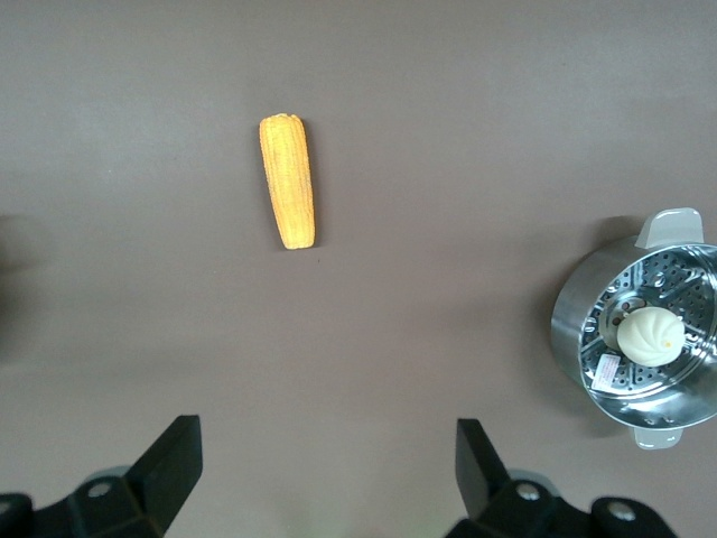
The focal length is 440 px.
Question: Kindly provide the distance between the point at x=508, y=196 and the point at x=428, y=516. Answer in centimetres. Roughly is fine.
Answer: Roughly 49 centimetres.

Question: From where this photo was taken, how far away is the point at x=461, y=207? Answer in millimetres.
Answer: Close to 552 millimetres.

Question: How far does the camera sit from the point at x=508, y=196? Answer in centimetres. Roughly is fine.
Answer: Close to 55 centimetres.

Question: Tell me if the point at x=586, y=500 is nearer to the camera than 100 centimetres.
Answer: yep

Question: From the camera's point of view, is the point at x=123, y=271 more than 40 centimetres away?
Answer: yep

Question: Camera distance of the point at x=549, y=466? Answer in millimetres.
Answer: It's roughly 648 millimetres from the lens.

